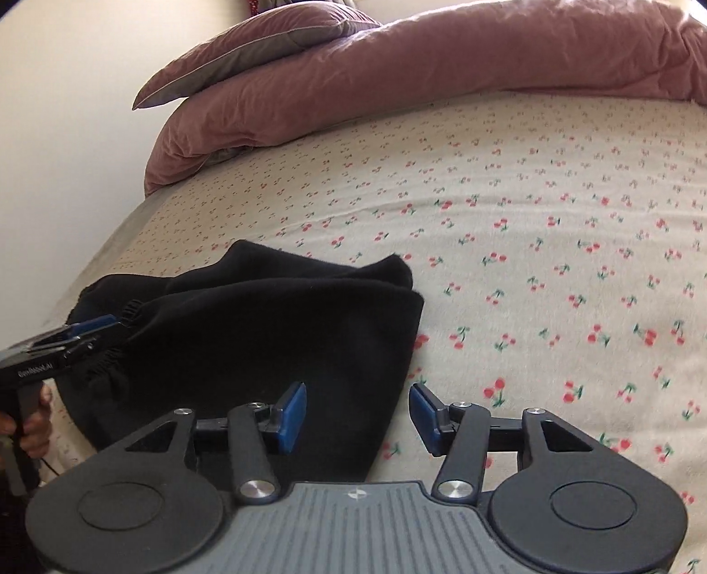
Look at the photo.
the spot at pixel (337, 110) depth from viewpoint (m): 0.595
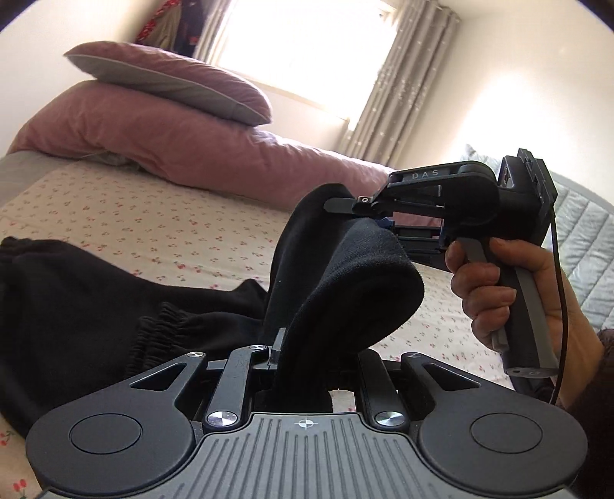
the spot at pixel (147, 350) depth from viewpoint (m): 0.219
